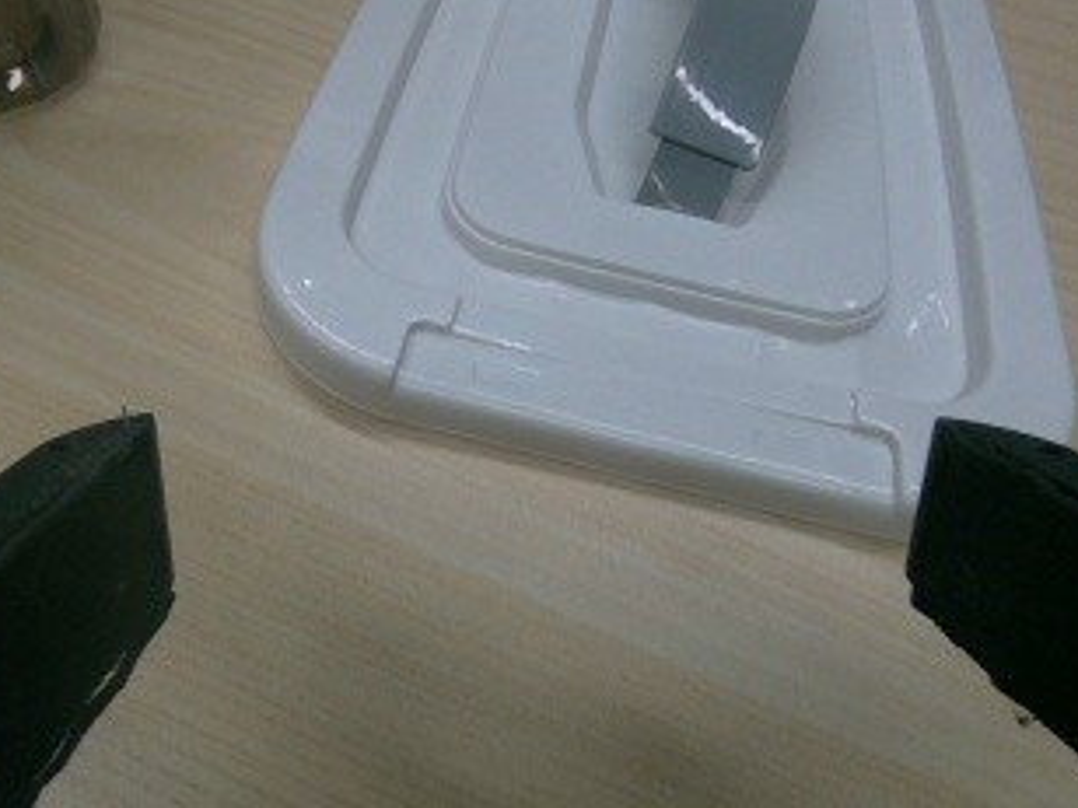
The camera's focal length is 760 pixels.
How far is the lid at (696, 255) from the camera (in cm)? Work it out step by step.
Physical size ≈ 17.1 cm
Edge pixels: (260, 255), (1044, 255)
Size in pixels = 1044 - 260 = 784 px
Distance from the camera = focal length * physical size / size in pixels = 760 * 17.1 / 784 = 16.6 cm
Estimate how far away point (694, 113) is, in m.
0.16
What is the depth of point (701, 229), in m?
0.16
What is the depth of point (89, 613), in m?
0.07
